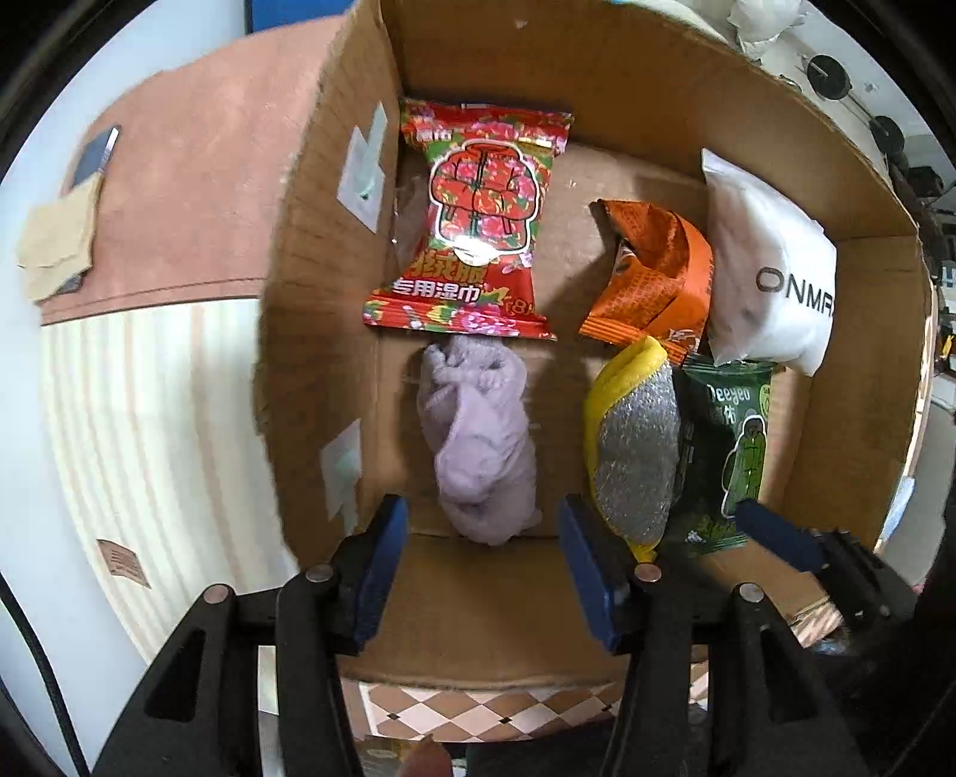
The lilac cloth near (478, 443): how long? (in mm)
94
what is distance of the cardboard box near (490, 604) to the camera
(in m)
0.153
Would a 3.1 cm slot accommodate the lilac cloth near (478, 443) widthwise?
No.
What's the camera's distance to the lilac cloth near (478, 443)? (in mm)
141
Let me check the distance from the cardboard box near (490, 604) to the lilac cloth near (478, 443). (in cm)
7.9
